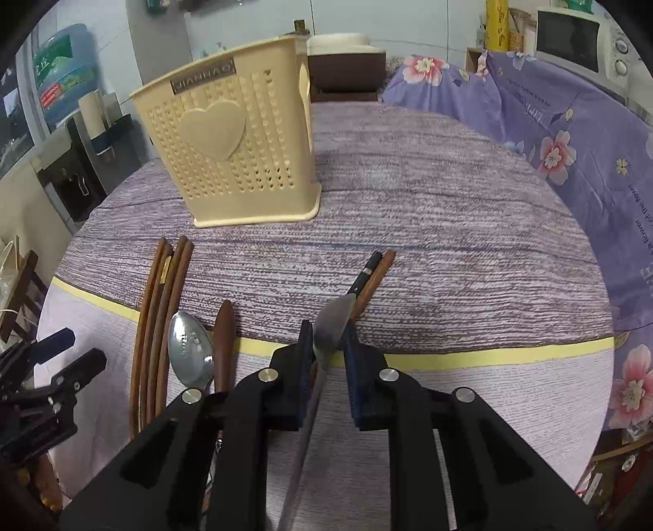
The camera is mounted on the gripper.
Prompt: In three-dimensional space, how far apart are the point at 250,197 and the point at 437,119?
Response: 36.9 centimeters

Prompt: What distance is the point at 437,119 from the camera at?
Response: 36.6 centimeters

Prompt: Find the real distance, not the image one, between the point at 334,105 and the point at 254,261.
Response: 43.5 centimeters

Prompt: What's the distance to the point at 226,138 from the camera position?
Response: 15.7 centimeters

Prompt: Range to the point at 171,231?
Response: 23.6 centimeters

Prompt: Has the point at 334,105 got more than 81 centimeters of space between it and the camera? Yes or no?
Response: No

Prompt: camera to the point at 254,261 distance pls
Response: 19.5 centimeters

